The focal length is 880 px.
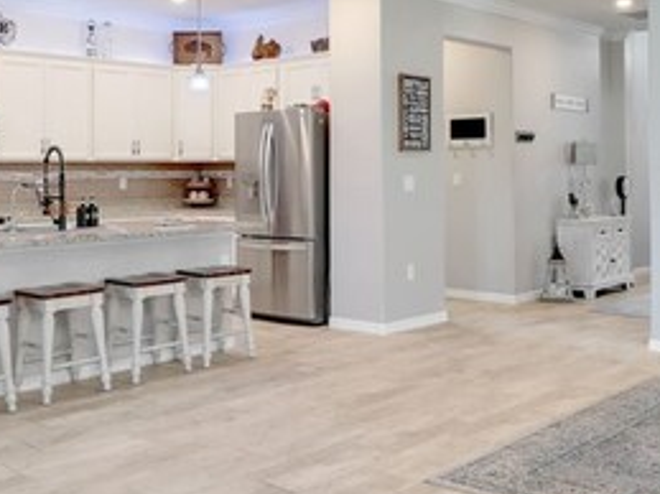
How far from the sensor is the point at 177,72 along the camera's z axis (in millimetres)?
8415

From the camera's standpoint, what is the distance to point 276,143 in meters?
7.06

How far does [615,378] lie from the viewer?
17.2ft

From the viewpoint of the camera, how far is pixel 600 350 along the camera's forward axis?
19.8 feet

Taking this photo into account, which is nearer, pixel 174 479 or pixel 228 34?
pixel 174 479

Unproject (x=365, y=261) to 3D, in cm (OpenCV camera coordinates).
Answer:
(28, 9, 676)

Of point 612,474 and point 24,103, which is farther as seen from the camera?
point 24,103

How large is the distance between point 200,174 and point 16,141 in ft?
6.73

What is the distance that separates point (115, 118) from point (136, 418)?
4068 mm

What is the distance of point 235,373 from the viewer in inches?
219

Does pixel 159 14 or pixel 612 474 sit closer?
pixel 612 474

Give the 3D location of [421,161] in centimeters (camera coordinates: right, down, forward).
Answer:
(74, -70, 695)

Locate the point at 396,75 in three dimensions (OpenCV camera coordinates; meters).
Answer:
(0.51, -1.33, 6.62)

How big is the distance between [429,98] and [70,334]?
129 inches

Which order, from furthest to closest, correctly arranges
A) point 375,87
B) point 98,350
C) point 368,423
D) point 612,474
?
point 375,87, point 98,350, point 368,423, point 612,474

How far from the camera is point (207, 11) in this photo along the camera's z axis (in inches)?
322

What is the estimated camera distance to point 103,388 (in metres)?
5.18

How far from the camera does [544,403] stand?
472 centimetres

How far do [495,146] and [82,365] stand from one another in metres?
4.45

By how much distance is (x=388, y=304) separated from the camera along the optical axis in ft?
22.0

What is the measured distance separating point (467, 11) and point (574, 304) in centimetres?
288

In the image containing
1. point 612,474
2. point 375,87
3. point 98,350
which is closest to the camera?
point 612,474

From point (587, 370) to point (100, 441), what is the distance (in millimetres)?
2925
